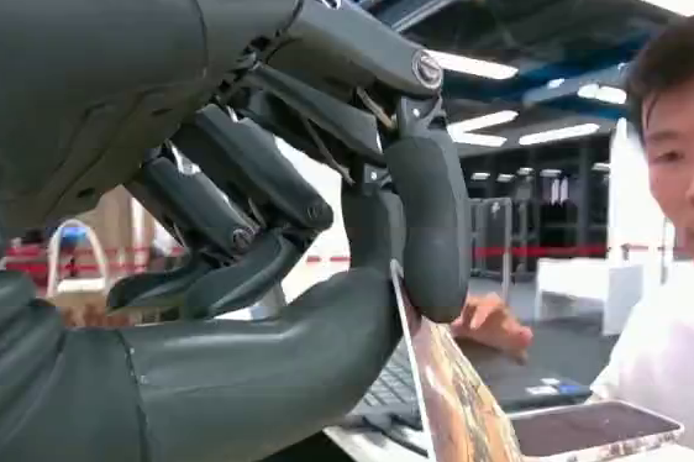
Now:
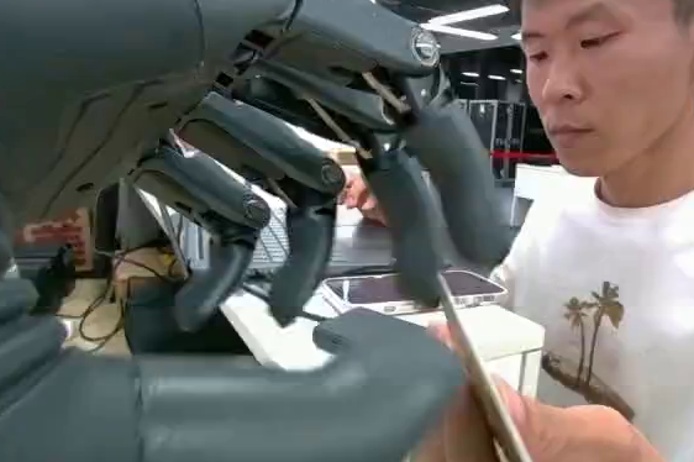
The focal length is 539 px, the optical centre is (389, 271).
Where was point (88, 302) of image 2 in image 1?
hidden
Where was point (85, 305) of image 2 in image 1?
hidden
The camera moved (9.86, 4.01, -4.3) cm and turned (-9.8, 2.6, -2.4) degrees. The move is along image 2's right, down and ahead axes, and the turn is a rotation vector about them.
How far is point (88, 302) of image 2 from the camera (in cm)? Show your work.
Match in image 1: hidden, so can't triangulate
Depth ≈ 133.8 cm
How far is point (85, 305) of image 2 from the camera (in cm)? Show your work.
Match in image 1: hidden, so can't triangulate
Depth ≈ 131.8 cm
